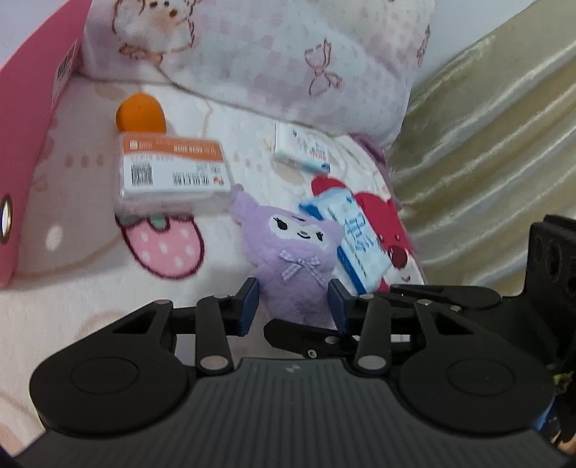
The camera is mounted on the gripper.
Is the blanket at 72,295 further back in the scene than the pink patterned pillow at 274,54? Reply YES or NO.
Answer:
NO
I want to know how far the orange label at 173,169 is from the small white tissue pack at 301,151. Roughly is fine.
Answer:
about 7 inches
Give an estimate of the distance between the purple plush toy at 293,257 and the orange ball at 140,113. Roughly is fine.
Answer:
about 6 inches
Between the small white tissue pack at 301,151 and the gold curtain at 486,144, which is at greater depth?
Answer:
the gold curtain
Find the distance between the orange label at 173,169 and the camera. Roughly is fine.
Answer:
about 7 inches
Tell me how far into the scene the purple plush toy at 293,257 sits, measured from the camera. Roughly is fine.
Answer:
about 6 inches
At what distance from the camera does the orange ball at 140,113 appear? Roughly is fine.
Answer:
about 7 inches
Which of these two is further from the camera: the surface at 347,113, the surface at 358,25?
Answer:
the surface at 347,113
